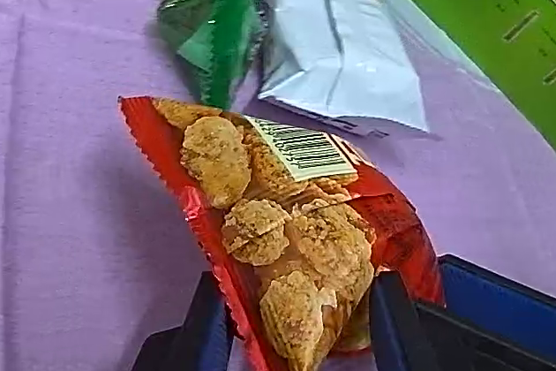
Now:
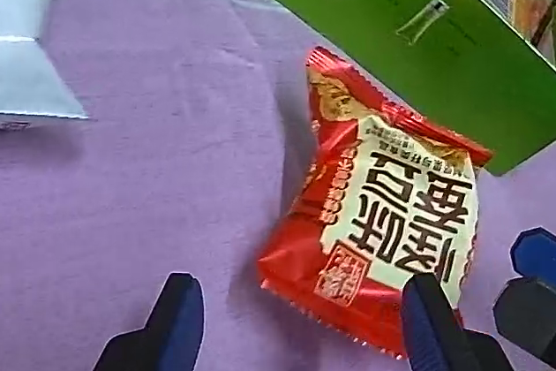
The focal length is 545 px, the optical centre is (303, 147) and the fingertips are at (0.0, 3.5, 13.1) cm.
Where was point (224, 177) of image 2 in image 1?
[470, 200]
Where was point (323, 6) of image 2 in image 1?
[528, 91]
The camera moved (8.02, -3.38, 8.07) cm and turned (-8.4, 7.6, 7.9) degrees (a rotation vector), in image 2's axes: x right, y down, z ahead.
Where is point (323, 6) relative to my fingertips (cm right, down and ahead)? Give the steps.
Match in image 1: (528, 91)
Lens distortion: too large to triangulate
Depth ≈ 25.1 cm
Right of the camera = (x − centre x) × depth / focal length = (323 − 303) × 25.1 / 545 = 0.9 cm
Down from the camera = (y − centre y) × depth / focal length = (6 − 147) × 25.1 / 545 = -6.5 cm
Offset = (right, down, depth) − fingertips = (0.9, -6.5, 25.1) − (0.0, 3.5, 13.1) = (0.9, -10.0, 12.0) cm
Would closing now pinch that exact spot? no
